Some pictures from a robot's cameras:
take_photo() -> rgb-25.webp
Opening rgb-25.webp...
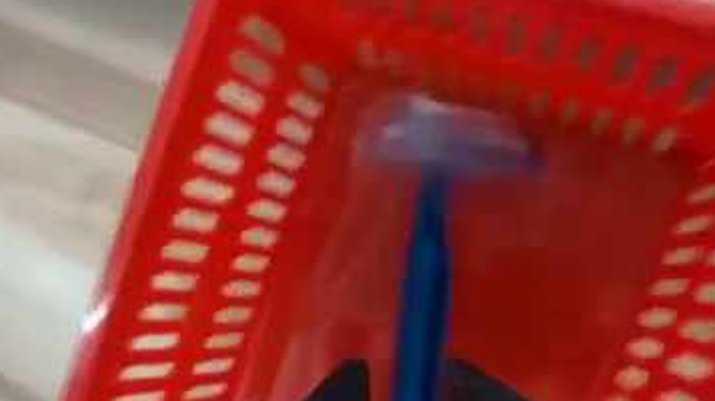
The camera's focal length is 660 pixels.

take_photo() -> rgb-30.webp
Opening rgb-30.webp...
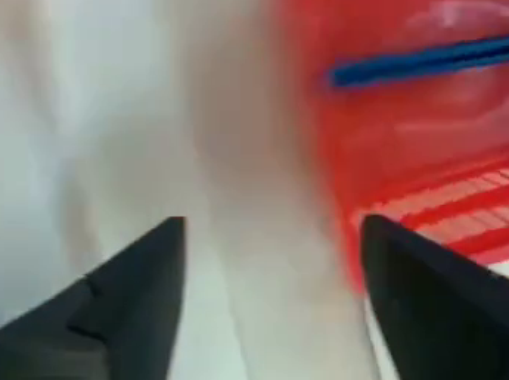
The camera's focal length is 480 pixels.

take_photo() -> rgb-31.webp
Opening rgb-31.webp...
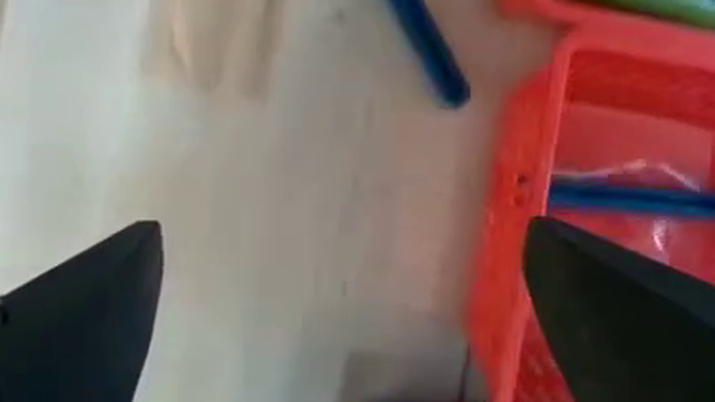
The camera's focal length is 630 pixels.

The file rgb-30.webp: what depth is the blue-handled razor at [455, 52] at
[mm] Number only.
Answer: 194
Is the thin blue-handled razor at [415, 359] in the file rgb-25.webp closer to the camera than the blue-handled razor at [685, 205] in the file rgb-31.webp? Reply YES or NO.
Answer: YES
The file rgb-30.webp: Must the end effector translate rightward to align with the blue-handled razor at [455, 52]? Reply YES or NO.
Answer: YES
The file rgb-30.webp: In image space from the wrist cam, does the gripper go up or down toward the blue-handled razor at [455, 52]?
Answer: up
